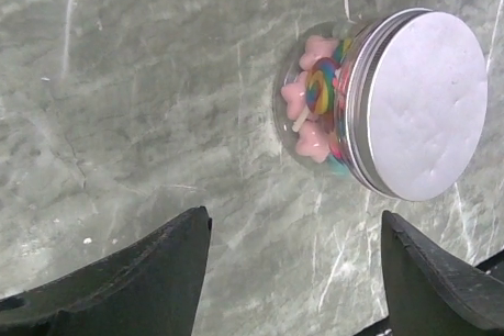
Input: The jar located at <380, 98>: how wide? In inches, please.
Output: Approximately 2.8 in
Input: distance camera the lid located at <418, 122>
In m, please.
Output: Approximately 0.201 m
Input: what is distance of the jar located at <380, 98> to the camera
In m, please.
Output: Approximately 0.186 m
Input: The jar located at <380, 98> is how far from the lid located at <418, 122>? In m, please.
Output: Approximately 0.026 m
